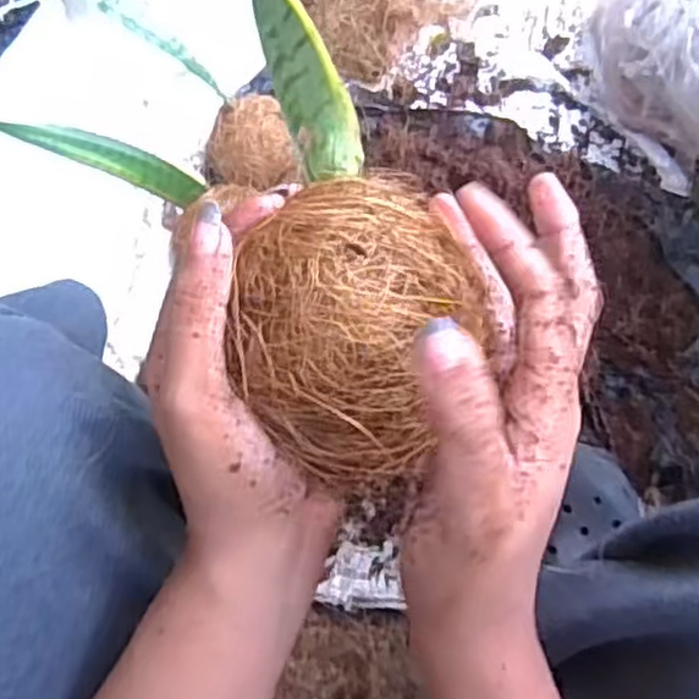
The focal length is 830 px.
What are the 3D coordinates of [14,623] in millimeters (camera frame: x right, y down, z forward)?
(-114, 89, 309)

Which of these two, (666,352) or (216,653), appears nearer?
(216,653)

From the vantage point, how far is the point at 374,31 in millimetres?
866

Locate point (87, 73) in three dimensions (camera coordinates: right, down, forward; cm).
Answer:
(-24.3, -25.6, 73.4)

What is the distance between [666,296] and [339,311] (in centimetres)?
66.5

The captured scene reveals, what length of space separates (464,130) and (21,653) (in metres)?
0.673

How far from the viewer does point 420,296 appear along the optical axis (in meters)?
0.271

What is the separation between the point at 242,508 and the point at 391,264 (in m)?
0.093

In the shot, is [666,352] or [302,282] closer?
[302,282]

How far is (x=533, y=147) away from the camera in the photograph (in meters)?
0.847

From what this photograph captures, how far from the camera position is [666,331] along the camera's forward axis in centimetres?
82.8

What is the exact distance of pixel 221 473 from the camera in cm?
28.0

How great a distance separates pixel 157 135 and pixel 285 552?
58.0cm

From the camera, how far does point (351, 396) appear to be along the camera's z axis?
0.266 meters

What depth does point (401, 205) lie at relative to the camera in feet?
0.932

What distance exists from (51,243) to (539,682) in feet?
1.817

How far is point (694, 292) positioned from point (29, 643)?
28.24 inches

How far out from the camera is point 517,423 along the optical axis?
0.277m

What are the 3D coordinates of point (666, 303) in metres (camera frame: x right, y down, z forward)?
(0.316, -0.051, 0.836)

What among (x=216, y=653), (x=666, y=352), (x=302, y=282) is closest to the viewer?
(x=302, y=282)

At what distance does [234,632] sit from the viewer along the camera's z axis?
0.298m

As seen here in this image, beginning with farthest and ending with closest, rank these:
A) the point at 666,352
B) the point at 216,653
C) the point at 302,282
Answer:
the point at 666,352 > the point at 216,653 > the point at 302,282
